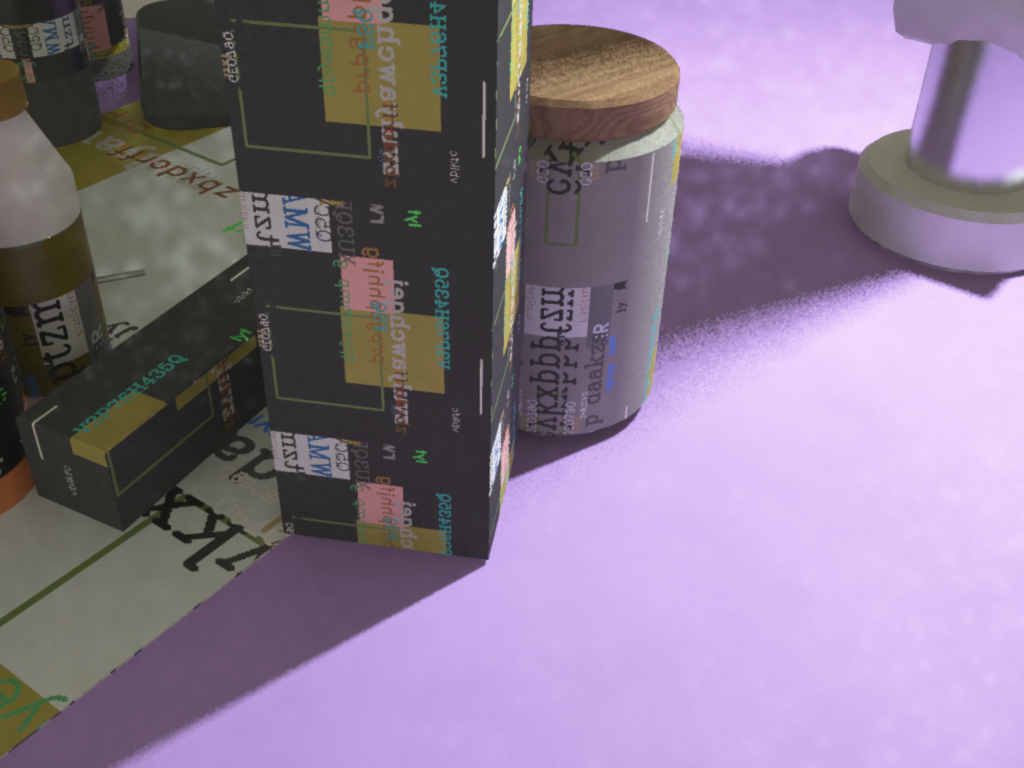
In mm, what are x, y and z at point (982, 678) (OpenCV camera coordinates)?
(154, 96, 374)

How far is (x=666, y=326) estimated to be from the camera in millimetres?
536

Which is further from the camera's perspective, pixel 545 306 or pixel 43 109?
pixel 43 109

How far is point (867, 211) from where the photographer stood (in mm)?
600

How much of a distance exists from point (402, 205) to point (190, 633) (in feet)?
0.53

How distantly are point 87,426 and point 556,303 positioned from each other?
17.3 centimetres

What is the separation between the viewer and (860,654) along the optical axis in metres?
0.38

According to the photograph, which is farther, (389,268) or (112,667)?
(112,667)

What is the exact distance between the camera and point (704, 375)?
1.658 ft

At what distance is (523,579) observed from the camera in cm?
40.4

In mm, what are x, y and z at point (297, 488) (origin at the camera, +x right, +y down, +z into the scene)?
(-75, 37, 403)

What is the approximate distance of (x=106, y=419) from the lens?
40.8cm

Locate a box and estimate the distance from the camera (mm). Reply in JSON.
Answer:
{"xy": [150, 406], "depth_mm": 414}

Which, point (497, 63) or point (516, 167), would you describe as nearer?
point (497, 63)

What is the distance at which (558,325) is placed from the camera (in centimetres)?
42.8

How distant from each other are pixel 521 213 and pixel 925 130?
0.951ft

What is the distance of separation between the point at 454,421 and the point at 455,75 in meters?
0.12

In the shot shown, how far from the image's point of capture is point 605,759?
13.59 inches
